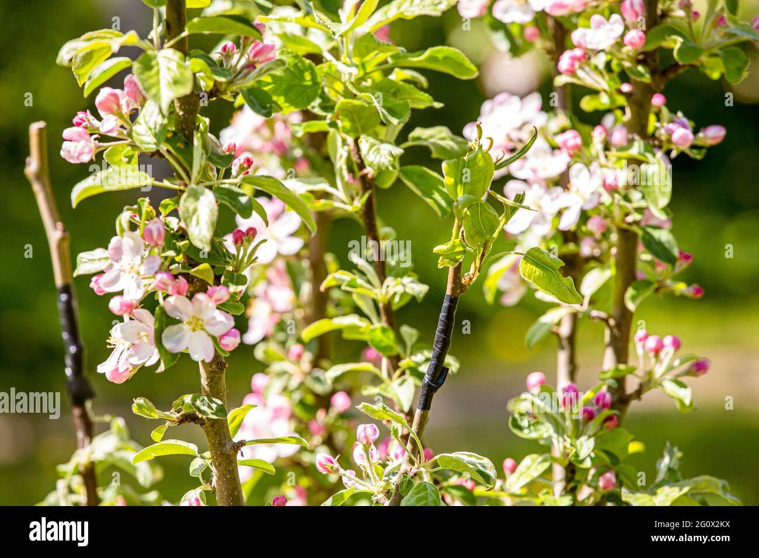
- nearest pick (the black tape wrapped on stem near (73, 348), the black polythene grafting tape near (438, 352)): The black polythene grafting tape.
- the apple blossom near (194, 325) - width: 4.5 centimetres.
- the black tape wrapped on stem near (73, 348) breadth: 1.5 centimetres.
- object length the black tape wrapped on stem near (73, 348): 9.8 centimetres.
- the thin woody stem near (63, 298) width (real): 1.3 centimetres.
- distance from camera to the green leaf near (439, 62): 93.3 centimetres.
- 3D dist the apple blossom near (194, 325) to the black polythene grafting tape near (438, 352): 15.5 centimetres.
